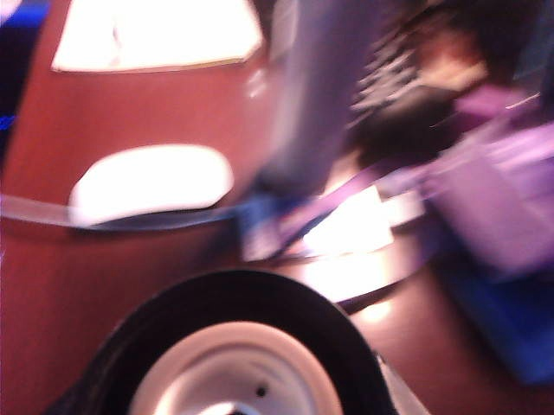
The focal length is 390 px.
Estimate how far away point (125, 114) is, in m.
0.387
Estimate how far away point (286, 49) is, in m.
0.259
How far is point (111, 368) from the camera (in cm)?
8.7
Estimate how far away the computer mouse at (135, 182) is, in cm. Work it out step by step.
Physical size ≈ 12.8 cm
Edge pixels: (71, 193), (230, 168)
Size in pixels = √((230 - 71)² + (193 - 168)²) = 161 px
Distance from the camera = focal length · physical size / size in pixels = 390 · 12.8 / 161 = 31.0 cm
